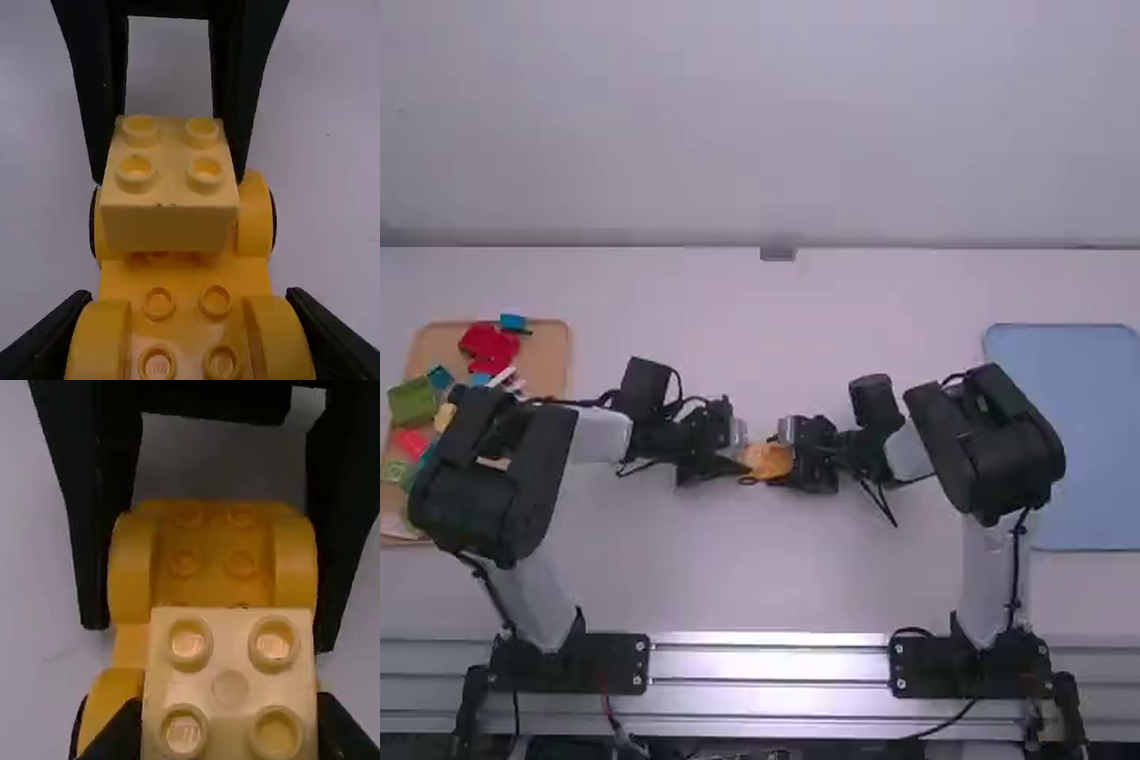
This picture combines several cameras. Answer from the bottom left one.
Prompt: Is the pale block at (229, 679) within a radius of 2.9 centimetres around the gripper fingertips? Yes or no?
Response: Yes

